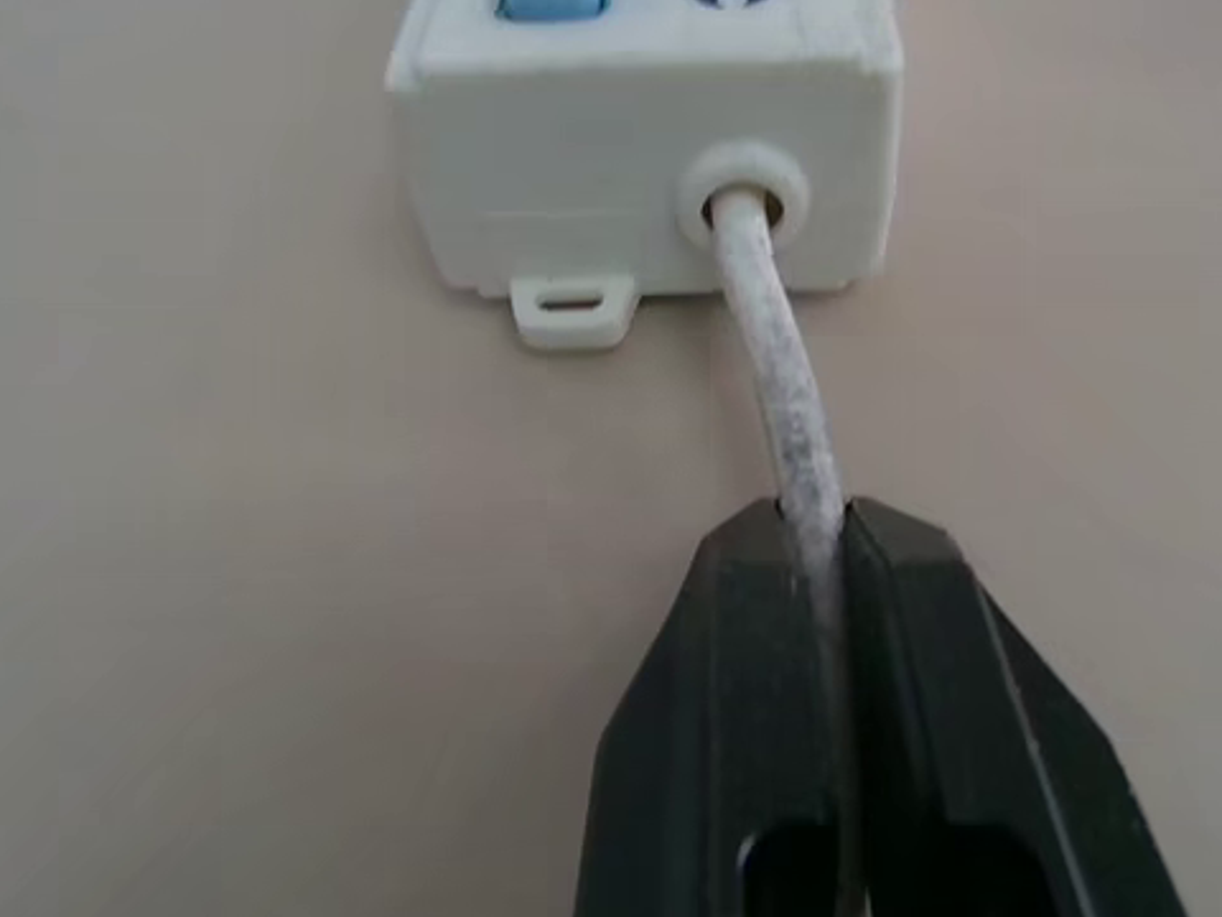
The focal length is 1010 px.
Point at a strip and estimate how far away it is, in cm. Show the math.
Location: (647, 75)
Endpoints: (393, 95), (899, 95)
Span in pixels = 899 - 393 = 506 px
True span ≈ 5.8 cm
Distance from the camera = focal length * true span / span in pixels = 1010 * 5.8 / 506 = 11.6 cm
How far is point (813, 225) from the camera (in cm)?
12.3
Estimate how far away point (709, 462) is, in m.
0.119
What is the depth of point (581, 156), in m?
0.119
